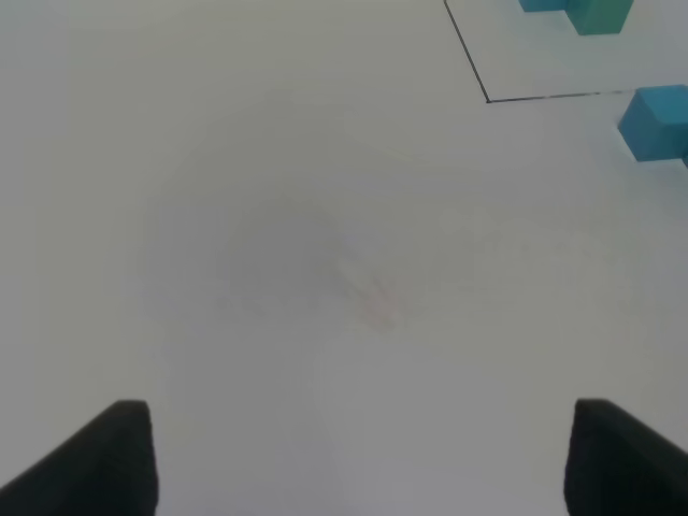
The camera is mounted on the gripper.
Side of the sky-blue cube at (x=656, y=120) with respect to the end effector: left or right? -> right
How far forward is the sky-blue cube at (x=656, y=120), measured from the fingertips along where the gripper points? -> 38.6cm
